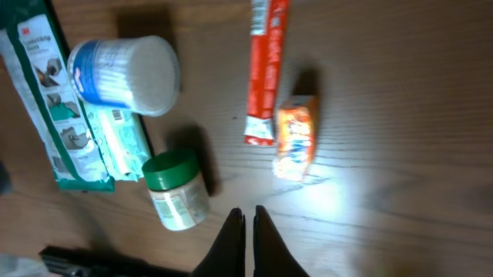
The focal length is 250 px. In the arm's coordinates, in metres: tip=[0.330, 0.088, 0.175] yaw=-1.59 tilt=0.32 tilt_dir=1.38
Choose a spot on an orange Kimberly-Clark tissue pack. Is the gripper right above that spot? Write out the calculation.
Orange Kimberly-Clark tissue pack: pixel (296, 114)
Spot straight below the gripper: (294, 122)
Gap right in the picture: about 0.002 m
Gap up in the picture: about 0.007 m
Picture right, in the arm's axes = (cos(yaw), sin(yaw)) = (cos(-1.59), sin(-1.59)) = (-0.019, -1.000)
Picture up, in the arm's axes = (-sin(yaw), cos(yaw)) = (1.000, -0.019)
Move = gap right * picture right + gap up * picture up = 0.002 * (-0.019, -1.000) + 0.007 * (1.000, -0.019) = (0.007, -0.002) m
New position = tip + move = (0.330, 0.088) + (0.007, -0.002) = (0.337, 0.086) m
Distance to move = sqrt(0.007^2 + (-0.002)^2) = 0.007 m
Lined up (within 0.02 m)? 0.007 < 0.02, so yes
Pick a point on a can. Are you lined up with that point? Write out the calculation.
Can: pixel (124, 74)
Spot straight below the gripper: (294, 122)
Gap right in the picture: about -0.152 m
Gap up in the picture: about 0.037 m
Picture right, in the arm's axes = (cos(yaw), sin(yaw)) = (cos(-1.59), sin(-1.59)) = (-0.019, -1.000)
Picture up, in the arm's axes = (-sin(yaw), cos(yaw)) = (1.000, -0.019)
Move = gap right * picture right + gap up * picture up = -0.152 * (-0.019, -1.000) + 0.037 * (1.000, -0.019) = (0.040, 0.151) m
New position = tip + move = (0.330, 0.088) + (0.040, 0.151) = (0.370, 0.239) m
Distance to move = sqrt(0.040^2 + 0.151^2) = 0.156 m
Lined up (within 0.02 m)? 0.156 >= 0.02, so no
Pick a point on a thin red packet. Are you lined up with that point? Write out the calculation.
Thin red packet: pixel (263, 45)
Spot straight below the gripper: (294, 122)
Gap right in the picture: about -0.039 m
Gap up in the picture: about 0.062 m
Picture right, in the arm's axes = (cos(yaw), sin(yaw)) = (cos(-1.59), sin(-1.59)) = (-0.019, -1.000)
Picture up, in the arm's axes = (-sin(yaw), cos(yaw)) = (1.000, -0.019)
Move = gap right * picture right + gap up * picture up = -0.039 * (-0.019, -1.000) + 0.062 * (1.000, -0.019) = (0.063, 0.038) m
New position = tip + move = (0.330, 0.088) + (0.063, 0.038) = (0.393, 0.126) m
Distance to move = sqrt(0.063^2 + 0.038^2) = 0.074 m
Lined up (within 0.02 m)? 0.074 >= 0.02, so no
